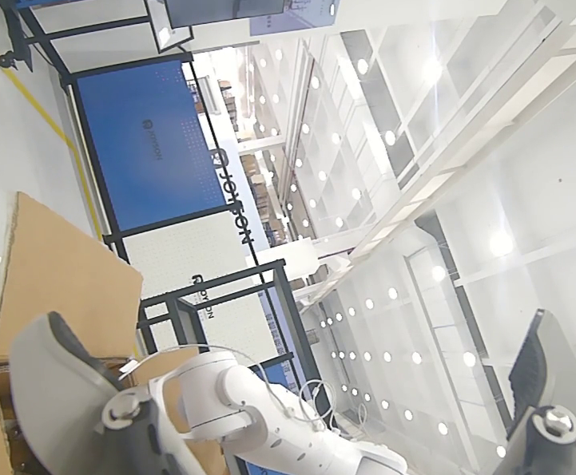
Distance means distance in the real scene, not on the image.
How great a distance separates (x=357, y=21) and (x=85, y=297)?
4430 millimetres

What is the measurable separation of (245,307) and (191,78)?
221.7cm

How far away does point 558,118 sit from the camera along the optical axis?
470.3cm

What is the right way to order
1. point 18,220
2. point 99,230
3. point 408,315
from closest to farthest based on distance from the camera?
1. point 18,220
2. point 99,230
3. point 408,315

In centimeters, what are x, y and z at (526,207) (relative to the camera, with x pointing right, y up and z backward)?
(324.9, 45.9, -492.3)

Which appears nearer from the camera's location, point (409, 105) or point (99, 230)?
point (99, 230)

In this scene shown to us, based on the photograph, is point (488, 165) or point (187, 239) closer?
point (187, 239)

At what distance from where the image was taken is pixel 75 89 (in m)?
3.597

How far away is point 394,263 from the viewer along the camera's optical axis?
675.5 cm

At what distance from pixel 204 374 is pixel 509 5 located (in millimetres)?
5784

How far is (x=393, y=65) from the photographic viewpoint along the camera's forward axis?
552.3 cm

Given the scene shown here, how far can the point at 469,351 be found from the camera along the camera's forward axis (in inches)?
216.00

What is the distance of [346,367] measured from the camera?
6.955 m

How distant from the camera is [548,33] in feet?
14.223

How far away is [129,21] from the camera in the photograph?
122.58 inches

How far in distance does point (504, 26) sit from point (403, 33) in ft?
4.119

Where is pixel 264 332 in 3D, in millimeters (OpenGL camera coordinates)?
(-209, -834, -3370)

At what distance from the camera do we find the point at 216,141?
3742mm

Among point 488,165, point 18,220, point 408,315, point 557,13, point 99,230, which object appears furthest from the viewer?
point 408,315

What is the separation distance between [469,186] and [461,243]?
88.1cm

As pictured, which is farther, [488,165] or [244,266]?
[488,165]

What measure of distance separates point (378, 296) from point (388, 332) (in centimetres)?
70.3

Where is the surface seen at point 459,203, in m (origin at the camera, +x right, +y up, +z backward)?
(2.709, 0.573, -5.889)
